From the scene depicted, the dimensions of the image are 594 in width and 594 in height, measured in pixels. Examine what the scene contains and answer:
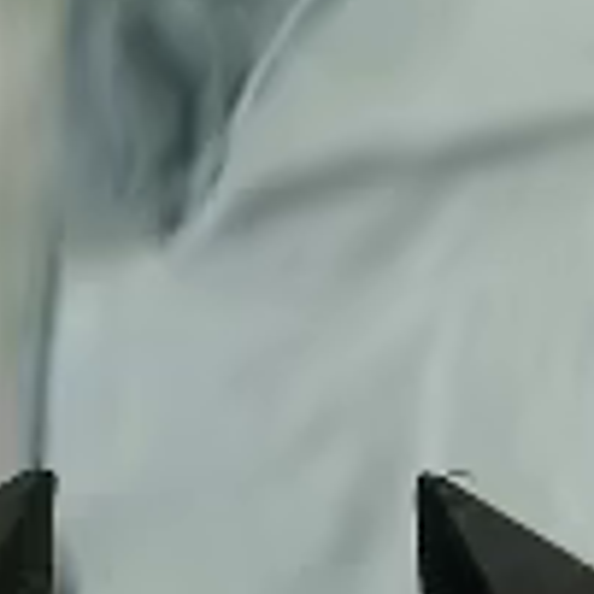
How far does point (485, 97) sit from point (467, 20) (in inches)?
0.81

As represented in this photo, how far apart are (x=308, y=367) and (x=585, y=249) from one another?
0.323 feet

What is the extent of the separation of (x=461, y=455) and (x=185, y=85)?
13.8 centimetres

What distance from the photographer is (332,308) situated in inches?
13.49

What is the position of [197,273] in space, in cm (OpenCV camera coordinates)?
(-2.2, -0.5, 31.5)

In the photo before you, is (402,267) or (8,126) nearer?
(8,126)

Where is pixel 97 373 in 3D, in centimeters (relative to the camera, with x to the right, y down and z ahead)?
(-4.3, 1.7, 30.5)

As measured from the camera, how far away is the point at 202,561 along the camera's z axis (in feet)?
1.103

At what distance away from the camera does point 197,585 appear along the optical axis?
337 mm

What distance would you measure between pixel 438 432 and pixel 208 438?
7.5cm

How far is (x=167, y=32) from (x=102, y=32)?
0.051 feet

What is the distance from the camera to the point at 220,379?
327 millimetres

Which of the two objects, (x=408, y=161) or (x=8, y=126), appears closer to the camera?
(x=8, y=126)

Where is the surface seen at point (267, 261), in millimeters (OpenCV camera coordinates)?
(-7, -8, 327)

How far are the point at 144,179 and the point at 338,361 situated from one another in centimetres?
7.5

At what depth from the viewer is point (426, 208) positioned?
0.355 metres

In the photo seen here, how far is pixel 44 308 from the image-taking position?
0.293 m

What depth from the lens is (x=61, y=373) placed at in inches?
11.79

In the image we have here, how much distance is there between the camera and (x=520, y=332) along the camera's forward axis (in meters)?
0.387

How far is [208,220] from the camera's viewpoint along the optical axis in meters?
0.314
